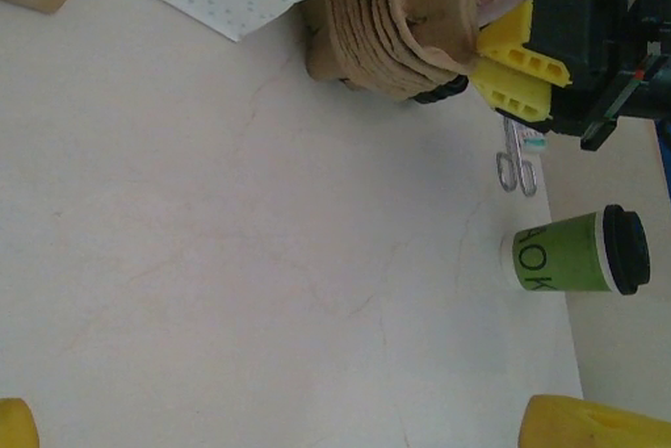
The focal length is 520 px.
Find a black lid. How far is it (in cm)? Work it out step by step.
Position in the image: (625, 238)
Edge pixels: (619, 206), (634, 292)
Span in pixels = √((634 - 619)² + (292 - 206)²) = 87 px
Physical span ≈ 8.3 cm
Depth = focal length · physical span / span in pixels = 520 · 8.3 / 87 = 49.6 cm
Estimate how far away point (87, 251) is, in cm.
23.0
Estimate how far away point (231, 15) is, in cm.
29.2
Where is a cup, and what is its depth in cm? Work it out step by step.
Position in the image: (596, 251)
Edge pixels: (575, 217), (575, 291)
Span in pixels = 291 - 217 = 74 px
Physical span ≈ 7.3 cm
Depth = focal length · physical span / span in pixels = 520 · 7.3 / 74 = 51.3 cm
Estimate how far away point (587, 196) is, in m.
0.732
